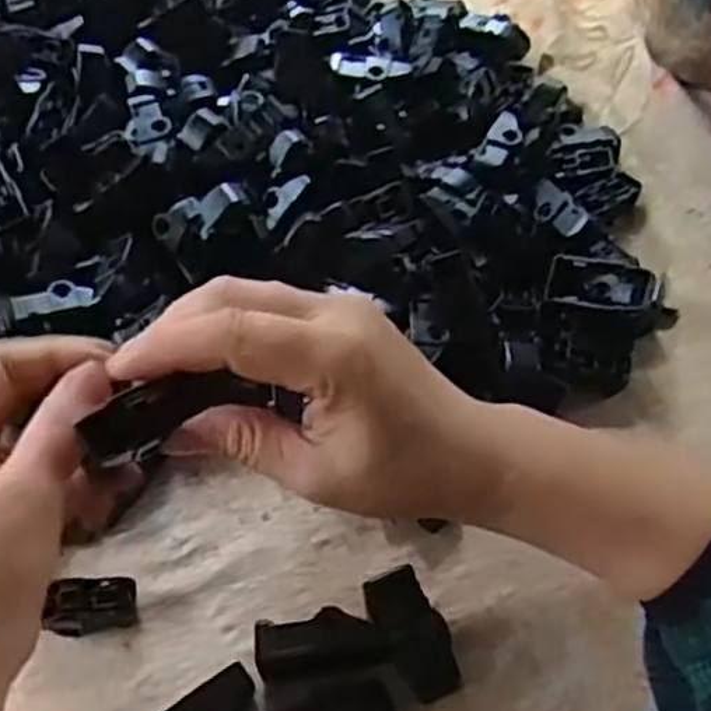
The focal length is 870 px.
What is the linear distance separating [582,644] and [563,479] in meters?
0.078

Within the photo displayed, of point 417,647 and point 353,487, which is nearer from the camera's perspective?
point 353,487

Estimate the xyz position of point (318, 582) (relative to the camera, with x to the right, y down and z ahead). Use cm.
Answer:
(-1.5, 9.5, 35.4)

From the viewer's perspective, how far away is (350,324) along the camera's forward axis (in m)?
0.269

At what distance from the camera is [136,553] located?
0.368 m

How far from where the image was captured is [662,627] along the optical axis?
30.4 centimetres

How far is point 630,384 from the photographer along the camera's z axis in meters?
0.408

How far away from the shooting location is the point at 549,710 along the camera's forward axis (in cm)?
31.5

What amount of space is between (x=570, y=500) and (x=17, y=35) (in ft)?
1.325

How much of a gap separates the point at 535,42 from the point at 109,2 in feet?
0.850

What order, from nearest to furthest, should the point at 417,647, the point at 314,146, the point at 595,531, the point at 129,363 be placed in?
the point at 129,363
the point at 595,531
the point at 417,647
the point at 314,146

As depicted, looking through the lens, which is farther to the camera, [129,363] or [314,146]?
[314,146]

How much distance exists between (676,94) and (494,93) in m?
0.111

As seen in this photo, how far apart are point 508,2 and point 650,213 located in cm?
21.6

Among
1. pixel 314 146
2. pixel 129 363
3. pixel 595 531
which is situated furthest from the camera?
pixel 314 146

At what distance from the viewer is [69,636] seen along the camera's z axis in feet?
1.138

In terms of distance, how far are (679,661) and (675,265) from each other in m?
0.217

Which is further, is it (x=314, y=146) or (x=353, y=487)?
(x=314, y=146)

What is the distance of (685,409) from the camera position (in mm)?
391

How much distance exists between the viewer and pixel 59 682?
13.34 inches

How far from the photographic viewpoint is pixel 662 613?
0.998ft

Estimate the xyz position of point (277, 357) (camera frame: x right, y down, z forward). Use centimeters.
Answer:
(-2.3, 0.1, 26.1)

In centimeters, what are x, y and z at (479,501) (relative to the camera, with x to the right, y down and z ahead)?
(4.2, 5.0, 28.9)
